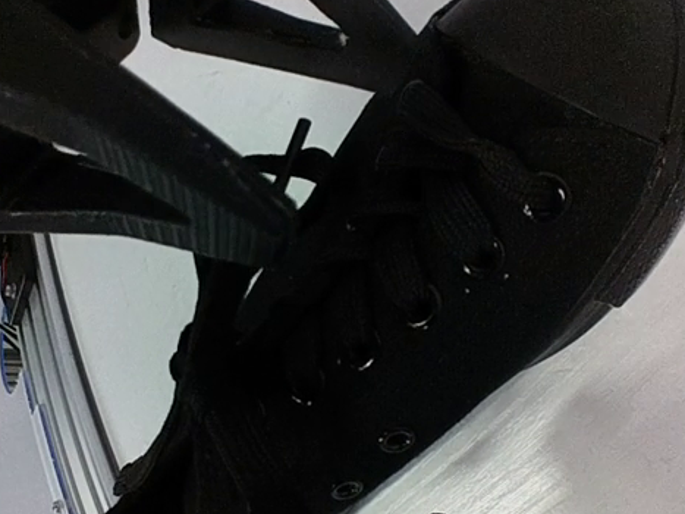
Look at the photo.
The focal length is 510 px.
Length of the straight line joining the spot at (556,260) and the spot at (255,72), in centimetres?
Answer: Around 18.1 centimetres.
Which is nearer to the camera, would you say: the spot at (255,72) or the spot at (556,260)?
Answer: The spot at (556,260).
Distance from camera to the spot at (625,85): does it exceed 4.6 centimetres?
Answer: Yes.
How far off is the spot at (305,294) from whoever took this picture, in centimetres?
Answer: Around 11.5 centimetres.
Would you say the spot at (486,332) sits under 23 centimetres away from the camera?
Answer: Yes.
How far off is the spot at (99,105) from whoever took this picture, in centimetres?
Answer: Around 6.1 centimetres.
